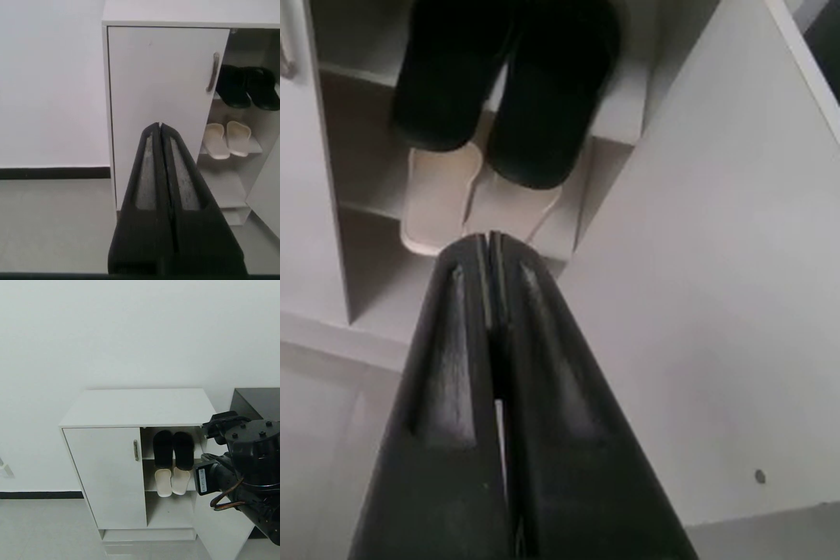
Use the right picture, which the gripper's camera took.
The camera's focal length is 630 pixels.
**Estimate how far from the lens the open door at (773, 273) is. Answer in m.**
0.386 m

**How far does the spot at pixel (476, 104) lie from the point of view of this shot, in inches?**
21.1 in

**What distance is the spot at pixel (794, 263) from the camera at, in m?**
0.366 m

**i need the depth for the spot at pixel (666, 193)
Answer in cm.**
51.5 cm

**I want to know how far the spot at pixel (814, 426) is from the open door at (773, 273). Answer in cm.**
8.7 cm

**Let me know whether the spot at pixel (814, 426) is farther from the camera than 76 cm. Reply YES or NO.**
NO

